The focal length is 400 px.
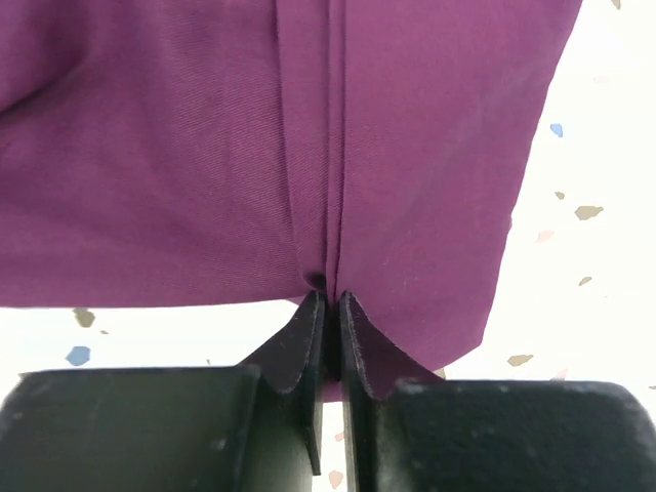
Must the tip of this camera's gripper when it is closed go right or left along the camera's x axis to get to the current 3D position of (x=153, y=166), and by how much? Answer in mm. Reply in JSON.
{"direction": "left", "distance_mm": 75}

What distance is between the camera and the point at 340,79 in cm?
15.9

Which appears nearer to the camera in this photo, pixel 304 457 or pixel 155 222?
pixel 304 457

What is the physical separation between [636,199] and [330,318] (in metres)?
0.228

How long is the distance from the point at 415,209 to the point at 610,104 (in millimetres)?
131

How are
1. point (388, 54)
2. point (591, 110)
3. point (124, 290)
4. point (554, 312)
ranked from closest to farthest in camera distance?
point (388, 54) → point (124, 290) → point (591, 110) → point (554, 312)

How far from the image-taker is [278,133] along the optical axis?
0.161 metres

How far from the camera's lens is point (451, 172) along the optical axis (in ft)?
0.611

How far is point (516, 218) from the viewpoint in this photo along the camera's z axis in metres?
0.233

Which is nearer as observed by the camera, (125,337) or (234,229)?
(234,229)

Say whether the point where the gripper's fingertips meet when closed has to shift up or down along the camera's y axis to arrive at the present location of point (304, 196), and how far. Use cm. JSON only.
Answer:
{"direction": "up", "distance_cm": 4.1}

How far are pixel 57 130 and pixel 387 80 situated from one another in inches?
5.29

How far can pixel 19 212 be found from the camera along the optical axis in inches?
6.50

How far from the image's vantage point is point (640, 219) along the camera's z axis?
24.6cm

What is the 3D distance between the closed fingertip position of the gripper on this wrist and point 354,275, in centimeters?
2.7

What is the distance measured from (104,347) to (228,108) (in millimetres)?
158

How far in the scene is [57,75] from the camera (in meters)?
0.154

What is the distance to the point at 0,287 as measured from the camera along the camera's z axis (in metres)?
0.174

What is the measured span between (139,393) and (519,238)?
241 millimetres

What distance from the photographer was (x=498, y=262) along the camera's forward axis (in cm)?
22.0

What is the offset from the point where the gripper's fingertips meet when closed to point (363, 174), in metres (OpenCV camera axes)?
(0.013, -0.050, 0.017)

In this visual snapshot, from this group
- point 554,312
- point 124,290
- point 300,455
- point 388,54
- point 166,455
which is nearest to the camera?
point 166,455

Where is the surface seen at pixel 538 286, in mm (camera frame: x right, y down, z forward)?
(129, 22, 254)

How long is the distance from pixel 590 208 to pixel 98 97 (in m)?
0.261

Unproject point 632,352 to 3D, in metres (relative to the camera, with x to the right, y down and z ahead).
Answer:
(0.216, 0.072, 0.289)

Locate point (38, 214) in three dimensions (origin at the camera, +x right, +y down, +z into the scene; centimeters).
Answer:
(-12.5, -1.6, 16.7)

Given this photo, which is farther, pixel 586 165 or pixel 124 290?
pixel 586 165
